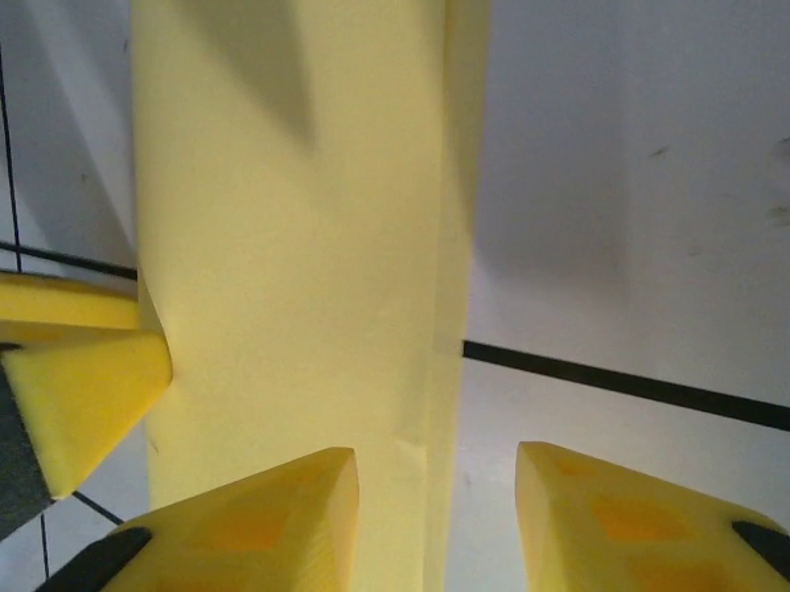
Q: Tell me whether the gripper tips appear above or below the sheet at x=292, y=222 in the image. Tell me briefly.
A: In the image, the gripper tips are below the sheet at x=292, y=222.
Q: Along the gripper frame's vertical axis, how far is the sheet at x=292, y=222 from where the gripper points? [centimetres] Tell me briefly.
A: It's 2.7 cm up in the gripper's frame.
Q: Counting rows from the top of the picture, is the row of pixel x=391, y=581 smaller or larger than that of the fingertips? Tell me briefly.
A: The row number is larger for pixel x=391, y=581.
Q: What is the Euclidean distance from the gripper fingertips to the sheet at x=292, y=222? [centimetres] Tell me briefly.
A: The sheet at x=292, y=222 is 7.1 cm away.
